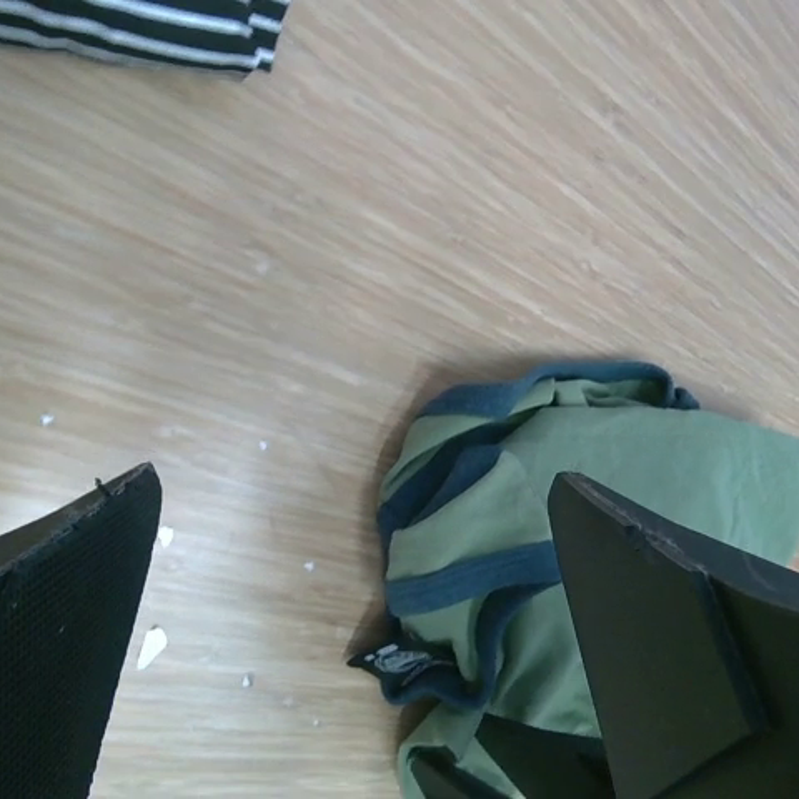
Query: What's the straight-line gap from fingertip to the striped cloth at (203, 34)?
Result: 6.2 inches
